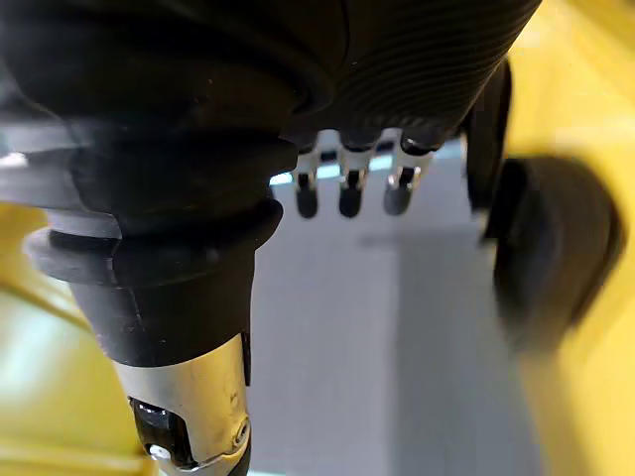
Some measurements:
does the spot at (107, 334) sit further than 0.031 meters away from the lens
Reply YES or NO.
YES
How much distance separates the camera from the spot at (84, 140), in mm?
47 millimeters
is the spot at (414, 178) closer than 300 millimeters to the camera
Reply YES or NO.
YES
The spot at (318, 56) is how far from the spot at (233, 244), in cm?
4.1 centimeters
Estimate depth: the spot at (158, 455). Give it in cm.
9.1 centimeters
